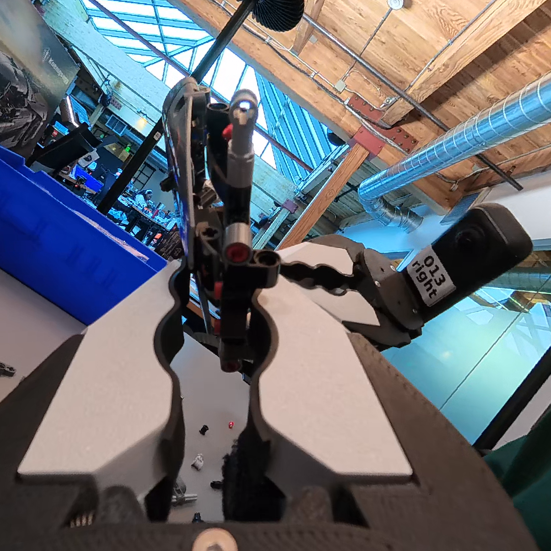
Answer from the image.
(1) what is distance between point column 169, row 500 and point column 306, row 256
Give it in meters. A rough figure will do.
Solution: Estimated: 0.2 meters.
(2) Compared to point column 76, row 106, how much farther from the lens is point column 536, row 278, in meters? A rough figure will do.
Solution: That's about 0.5 meters.
(3) checking depth order, point column 258, row 17 or point column 169, row 500 nearer the camera?
Solution: Point column 169, row 500, it seems.
